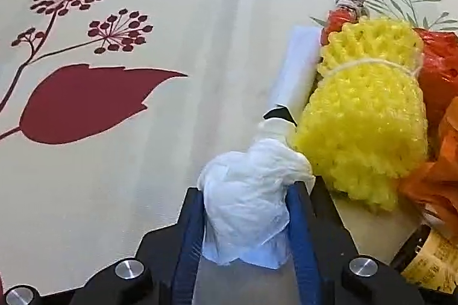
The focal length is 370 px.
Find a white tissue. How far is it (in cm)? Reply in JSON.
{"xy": [244, 185], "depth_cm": 11.2}
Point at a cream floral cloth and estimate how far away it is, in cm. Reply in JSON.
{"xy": [23, 100], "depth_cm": 16.7}
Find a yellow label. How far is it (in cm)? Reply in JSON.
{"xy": [439, 266], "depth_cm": 10.6}
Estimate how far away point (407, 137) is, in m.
0.117
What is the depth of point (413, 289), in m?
0.067
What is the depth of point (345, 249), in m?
0.085
